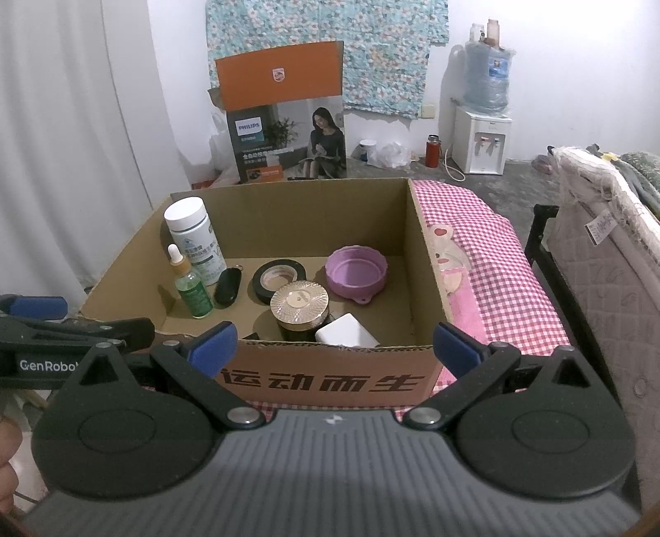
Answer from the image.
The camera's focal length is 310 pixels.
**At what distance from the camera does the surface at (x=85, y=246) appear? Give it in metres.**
0.956 m

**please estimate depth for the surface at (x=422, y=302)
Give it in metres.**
0.272 m

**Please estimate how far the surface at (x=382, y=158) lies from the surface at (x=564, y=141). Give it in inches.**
50.8 in

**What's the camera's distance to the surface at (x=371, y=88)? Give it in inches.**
60.1 in

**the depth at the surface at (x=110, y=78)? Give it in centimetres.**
96.8 cm

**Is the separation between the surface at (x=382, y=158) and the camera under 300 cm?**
yes

